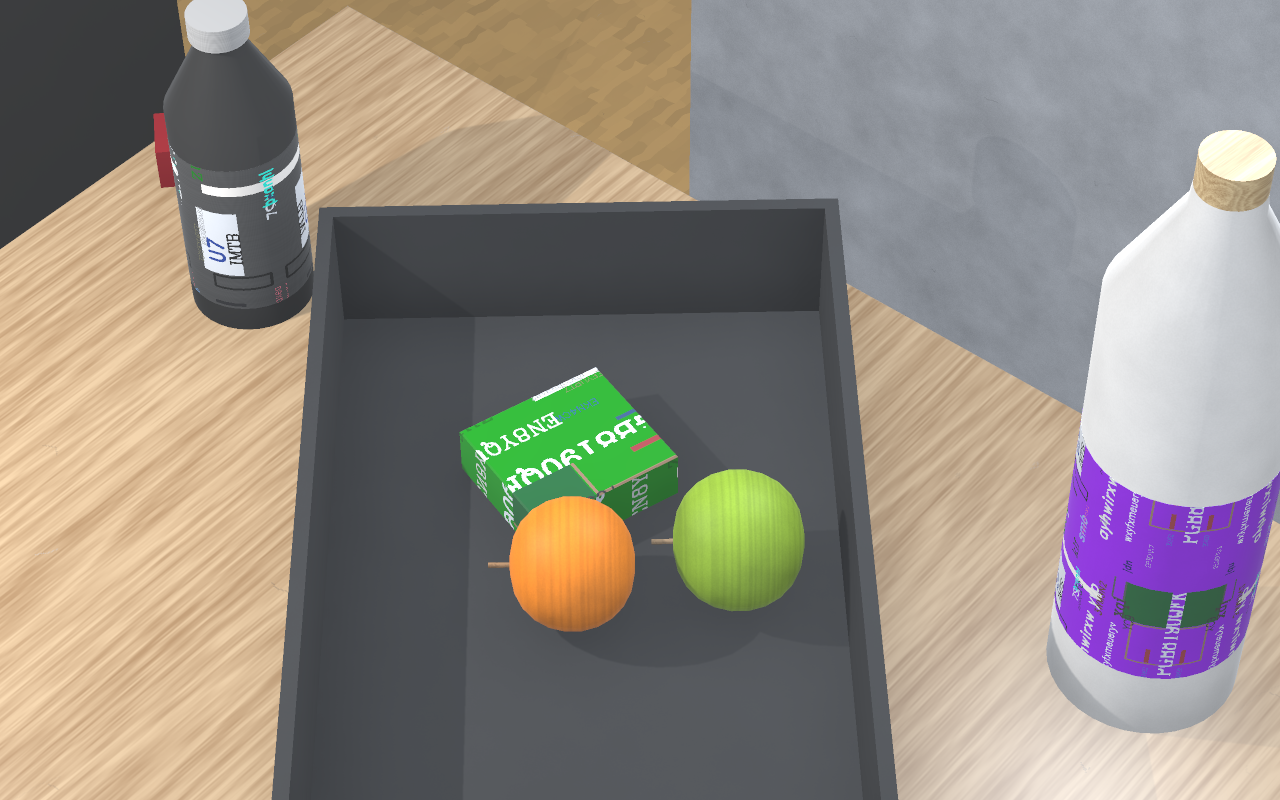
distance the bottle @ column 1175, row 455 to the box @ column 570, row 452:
0.33m
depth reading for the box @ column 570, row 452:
1.41m
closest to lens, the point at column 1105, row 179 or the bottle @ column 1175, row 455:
The bottle @ column 1175, row 455
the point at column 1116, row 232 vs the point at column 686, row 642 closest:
The point at column 686, row 642
